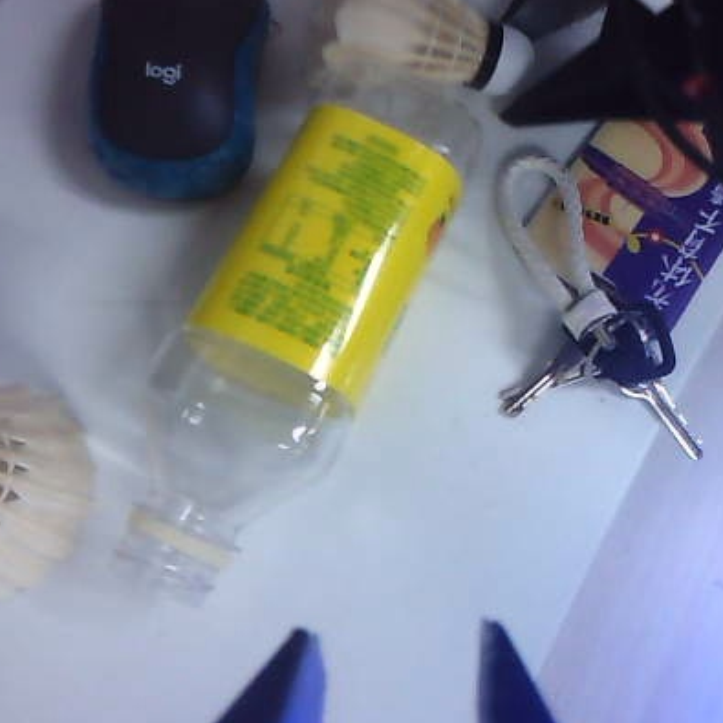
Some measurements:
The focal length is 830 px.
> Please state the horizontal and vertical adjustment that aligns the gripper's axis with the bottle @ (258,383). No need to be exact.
left 6 cm / down 5 cm
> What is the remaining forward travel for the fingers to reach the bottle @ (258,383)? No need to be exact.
approximately 13 cm
